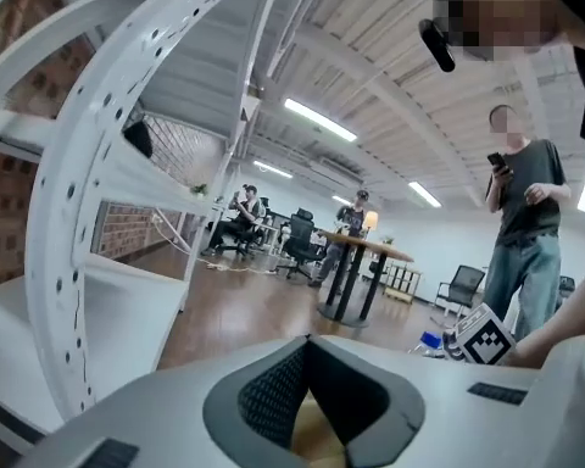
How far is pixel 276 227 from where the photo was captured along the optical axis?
5.117m

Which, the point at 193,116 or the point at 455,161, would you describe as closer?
the point at 193,116

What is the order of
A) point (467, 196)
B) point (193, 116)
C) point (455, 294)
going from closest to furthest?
1. point (193, 116)
2. point (455, 294)
3. point (467, 196)

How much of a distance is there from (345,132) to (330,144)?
107.5 cm

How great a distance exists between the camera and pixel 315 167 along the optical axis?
184.67 inches

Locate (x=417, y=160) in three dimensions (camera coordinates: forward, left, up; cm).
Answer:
(318.2, -255.7, 156.3)

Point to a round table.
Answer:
[365, 249]

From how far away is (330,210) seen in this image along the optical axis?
5.125 metres

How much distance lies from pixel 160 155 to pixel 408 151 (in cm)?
393.7

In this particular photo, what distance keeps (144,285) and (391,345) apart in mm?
1684

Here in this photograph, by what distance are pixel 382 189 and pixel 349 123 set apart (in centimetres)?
251.6

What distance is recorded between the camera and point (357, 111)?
8.765 feet

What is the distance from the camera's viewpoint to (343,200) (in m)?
5.095

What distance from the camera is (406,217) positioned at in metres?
4.848

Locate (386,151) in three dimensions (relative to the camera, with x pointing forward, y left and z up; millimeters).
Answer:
(3415, -1964, 1765)

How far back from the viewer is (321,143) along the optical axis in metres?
3.912

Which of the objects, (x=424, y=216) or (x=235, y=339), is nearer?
(x=235, y=339)

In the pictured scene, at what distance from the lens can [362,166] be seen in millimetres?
3905
